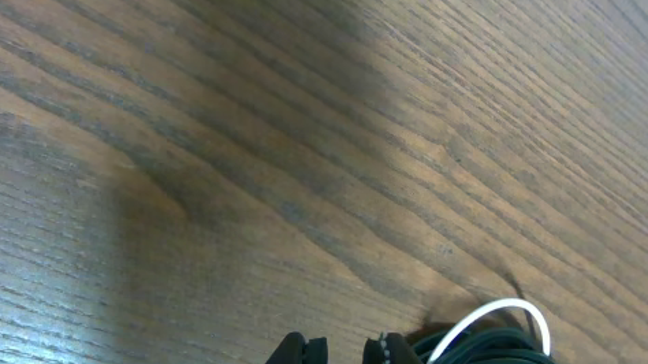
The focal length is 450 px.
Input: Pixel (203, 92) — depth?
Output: 16.2 centimeters
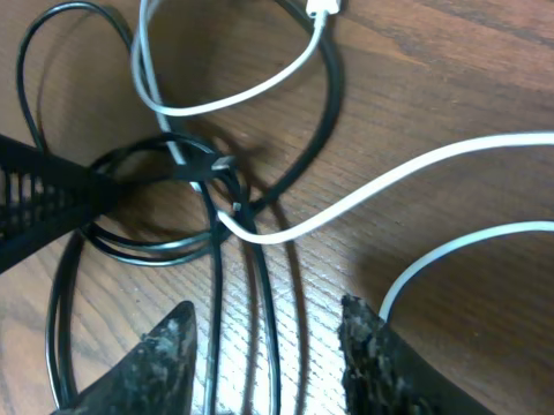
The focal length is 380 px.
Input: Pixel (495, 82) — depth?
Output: 13.3 centimeters
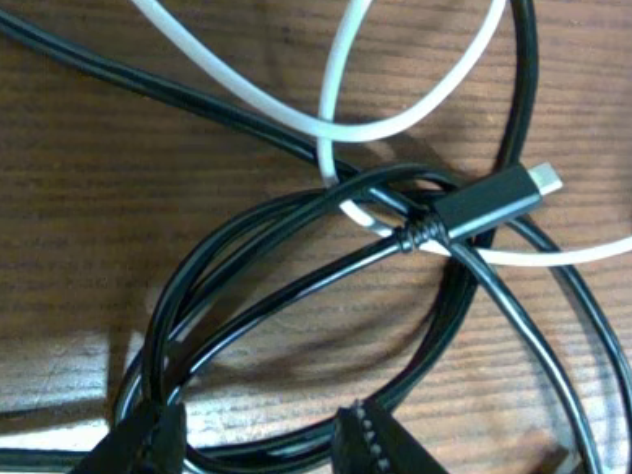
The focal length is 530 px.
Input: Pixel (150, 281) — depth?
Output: 11.3 centimeters
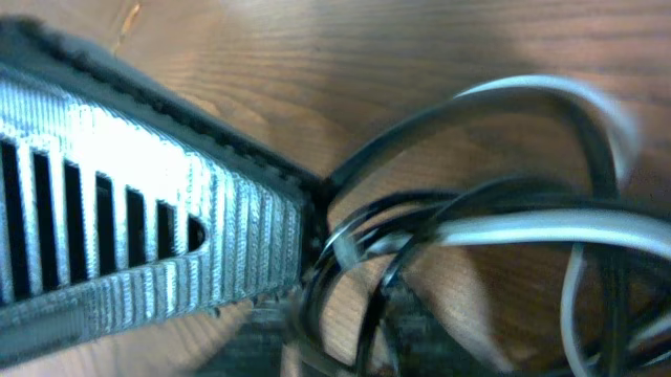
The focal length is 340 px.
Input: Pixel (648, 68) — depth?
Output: 13.7 centimeters
